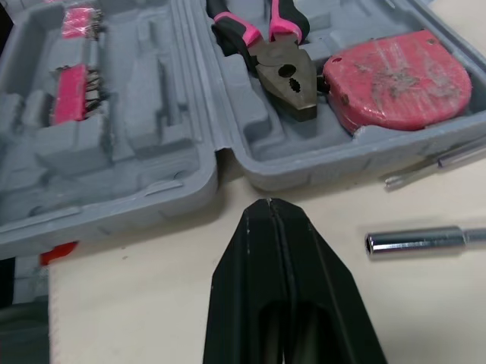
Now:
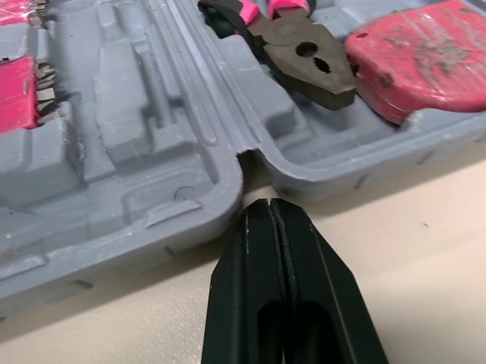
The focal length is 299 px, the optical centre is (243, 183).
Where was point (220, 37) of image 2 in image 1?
[225, 55]
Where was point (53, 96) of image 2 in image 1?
[96, 97]
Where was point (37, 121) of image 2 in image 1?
[84, 115]
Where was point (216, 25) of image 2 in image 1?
[224, 44]
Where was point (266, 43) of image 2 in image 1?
[258, 63]
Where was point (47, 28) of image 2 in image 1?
[98, 39]
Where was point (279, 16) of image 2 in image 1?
[274, 39]
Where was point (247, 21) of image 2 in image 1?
[247, 43]
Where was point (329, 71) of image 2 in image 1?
[298, 91]
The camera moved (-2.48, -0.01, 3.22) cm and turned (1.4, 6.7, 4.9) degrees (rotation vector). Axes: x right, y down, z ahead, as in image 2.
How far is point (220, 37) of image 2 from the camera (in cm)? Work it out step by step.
Same point in image 1: (225, 55)
Lens distortion: small
With the camera's turn undone = (225, 55) rotated by (-1.4, -6.7, -4.9) degrees = (179, 65)
Shift in x = 179 - 220 = -41 px
Pixels from centre = 179 - 243 = -64 px
Depth = (focal length * move right - pixels from centre * move ahead) / shift = (299 * (-2.48) - (-64) * 3.22) / (-41) = (-741.52 - (-206.08)) / (-41) = -535.44 / (-41) = 13.1 cm
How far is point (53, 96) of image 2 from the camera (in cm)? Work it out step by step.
Same point in image 1: (96, 97)
Lens distortion: small
With the camera's turn undone = (96, 97) rotated by (-1.4, -6.7, -4.9) degrees = (44, 114)
Shift in y = 114 - 96 = 18 px
Pixels from centre = 114 - 183 = -69 px
Depth = (focal length * move down - pixels from centre * move ahead) / shift = (299 * (-0.01) - (-69) * 3.22) / 18 = (-2.99 - (-222.18)) / 18 = 219.19 / 18 = 12.2 cm
